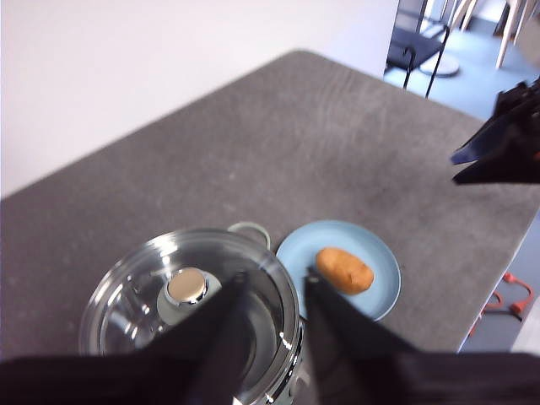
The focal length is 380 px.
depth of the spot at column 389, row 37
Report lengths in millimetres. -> About 1663mm
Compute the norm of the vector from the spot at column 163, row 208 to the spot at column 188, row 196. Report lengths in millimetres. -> About 55mm
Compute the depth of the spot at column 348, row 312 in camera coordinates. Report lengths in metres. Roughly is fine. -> About 0.10m
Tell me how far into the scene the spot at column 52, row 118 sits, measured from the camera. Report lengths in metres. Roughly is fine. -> About 0.75m
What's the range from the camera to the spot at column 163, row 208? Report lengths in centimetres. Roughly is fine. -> About 73cm
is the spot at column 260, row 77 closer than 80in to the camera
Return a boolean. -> True
